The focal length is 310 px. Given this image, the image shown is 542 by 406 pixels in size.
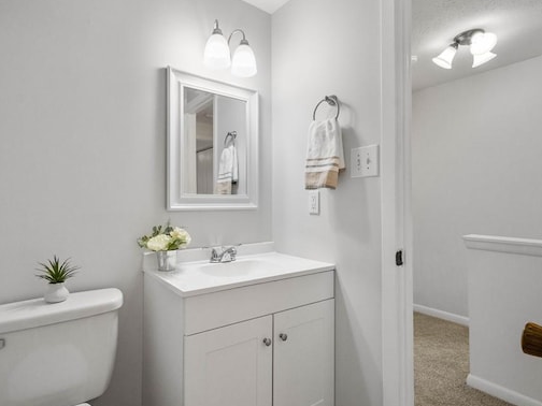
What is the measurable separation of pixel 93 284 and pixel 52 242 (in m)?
0.25

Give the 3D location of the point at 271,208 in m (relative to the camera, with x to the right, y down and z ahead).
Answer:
(0.00, 0.04, 2.01)

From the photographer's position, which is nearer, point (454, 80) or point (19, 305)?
point (19, 305)

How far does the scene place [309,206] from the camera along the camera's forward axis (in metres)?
1.75

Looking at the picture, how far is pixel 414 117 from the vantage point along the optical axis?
355cm

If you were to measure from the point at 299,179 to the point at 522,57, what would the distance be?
7.73 feet

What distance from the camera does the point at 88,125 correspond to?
133cm

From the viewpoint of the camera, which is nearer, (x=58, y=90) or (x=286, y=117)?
(x=58, y=90)

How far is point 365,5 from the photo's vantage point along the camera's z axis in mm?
1468

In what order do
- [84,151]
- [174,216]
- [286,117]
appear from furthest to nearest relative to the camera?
[286,117] → [174,216] → [84,151]

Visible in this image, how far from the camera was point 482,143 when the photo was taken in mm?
3002

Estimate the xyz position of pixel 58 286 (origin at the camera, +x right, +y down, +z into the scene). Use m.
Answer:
(-0.81, 0.32, 1.14)

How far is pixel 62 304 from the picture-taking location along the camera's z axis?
3.68 feet

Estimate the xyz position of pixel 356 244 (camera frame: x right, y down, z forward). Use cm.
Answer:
(40, 19, 151)

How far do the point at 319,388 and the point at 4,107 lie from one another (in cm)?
182

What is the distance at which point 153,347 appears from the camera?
1382mm

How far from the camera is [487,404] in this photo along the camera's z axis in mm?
1917

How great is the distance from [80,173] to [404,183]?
1.41 metres

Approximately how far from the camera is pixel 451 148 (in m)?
3.20

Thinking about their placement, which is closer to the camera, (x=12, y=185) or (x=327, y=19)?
(x=12, y=185)

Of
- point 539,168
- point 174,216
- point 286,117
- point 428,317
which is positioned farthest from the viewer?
point 428,317

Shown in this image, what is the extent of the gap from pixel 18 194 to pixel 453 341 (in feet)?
10.4

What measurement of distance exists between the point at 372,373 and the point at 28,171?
1.69 meters
